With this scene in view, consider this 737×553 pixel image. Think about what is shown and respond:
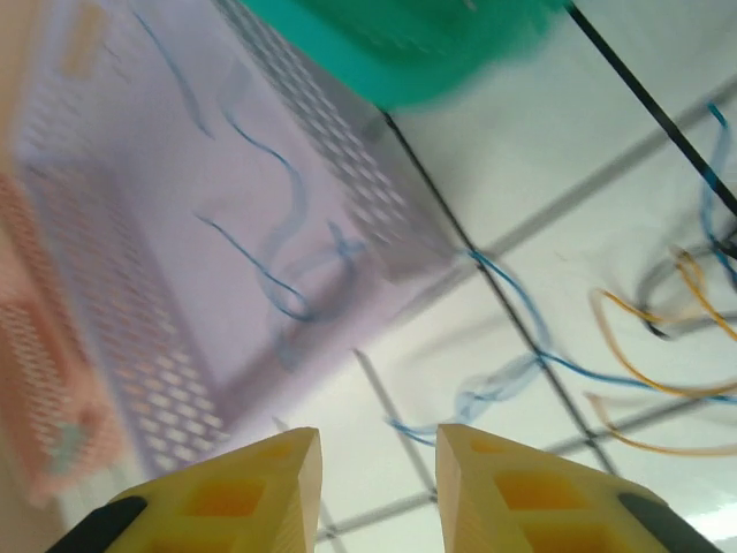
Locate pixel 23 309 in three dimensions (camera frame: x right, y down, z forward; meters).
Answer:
(-0.450, 0.037, 0.588)

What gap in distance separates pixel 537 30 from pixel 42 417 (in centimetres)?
59.6

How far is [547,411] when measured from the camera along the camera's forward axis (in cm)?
22.6

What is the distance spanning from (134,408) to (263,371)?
9.4cm

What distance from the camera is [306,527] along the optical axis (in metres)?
0.078

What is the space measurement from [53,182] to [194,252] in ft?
0.486

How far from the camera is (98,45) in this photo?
354 millimetres

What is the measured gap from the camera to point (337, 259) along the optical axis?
0.958ft

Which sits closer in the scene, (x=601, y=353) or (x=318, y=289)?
(x=601, y=353)

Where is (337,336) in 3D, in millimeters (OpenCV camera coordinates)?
(-20, 36, 298)

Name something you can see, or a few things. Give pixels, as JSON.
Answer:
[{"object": "orange wires", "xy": [622, 304]}]

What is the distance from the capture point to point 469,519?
2.60 inches

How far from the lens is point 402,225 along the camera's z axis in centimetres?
21.9

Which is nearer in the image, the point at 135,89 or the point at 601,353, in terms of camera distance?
the point at 601,353

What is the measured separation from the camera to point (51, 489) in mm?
426

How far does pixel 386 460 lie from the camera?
28.8 cm

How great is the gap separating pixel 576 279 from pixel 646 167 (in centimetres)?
5.6

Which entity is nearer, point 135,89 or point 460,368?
point 460,368
